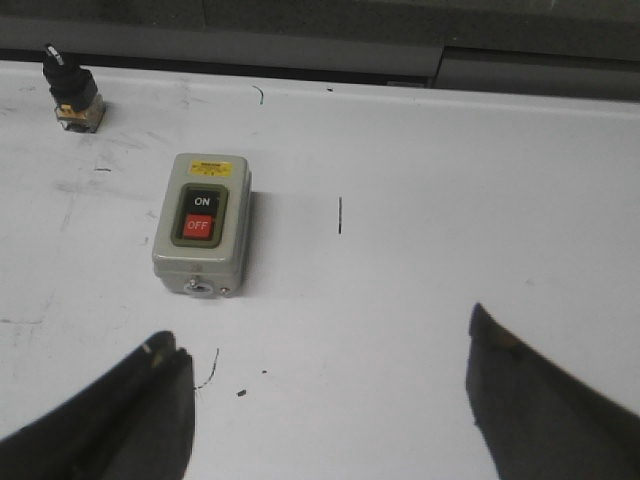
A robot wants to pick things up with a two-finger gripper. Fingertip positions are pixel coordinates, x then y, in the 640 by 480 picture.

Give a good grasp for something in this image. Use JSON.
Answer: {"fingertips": [[27, 88], [109, 73]]}

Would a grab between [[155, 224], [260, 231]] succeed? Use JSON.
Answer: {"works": true}

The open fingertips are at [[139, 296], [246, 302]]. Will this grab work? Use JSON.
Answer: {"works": false, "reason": "slips"}

